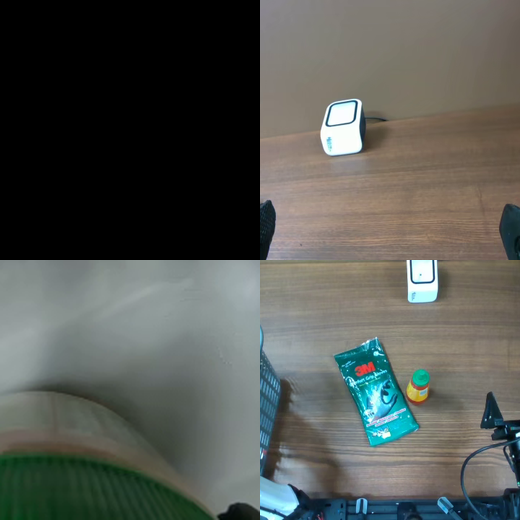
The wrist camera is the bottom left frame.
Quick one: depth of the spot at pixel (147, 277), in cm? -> 12.5 cm.
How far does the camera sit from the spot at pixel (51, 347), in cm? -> 12.3 cm.
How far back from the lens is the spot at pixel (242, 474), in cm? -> 13.7 cm.
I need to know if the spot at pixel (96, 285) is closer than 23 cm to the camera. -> Yep.
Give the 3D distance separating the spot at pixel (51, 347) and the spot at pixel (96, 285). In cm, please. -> 1.9 cm.
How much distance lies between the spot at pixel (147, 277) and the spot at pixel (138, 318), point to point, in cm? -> 1.0 cm.
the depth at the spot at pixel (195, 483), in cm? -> 13.5 cm.
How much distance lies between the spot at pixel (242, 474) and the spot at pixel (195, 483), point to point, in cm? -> 1.2 cm.
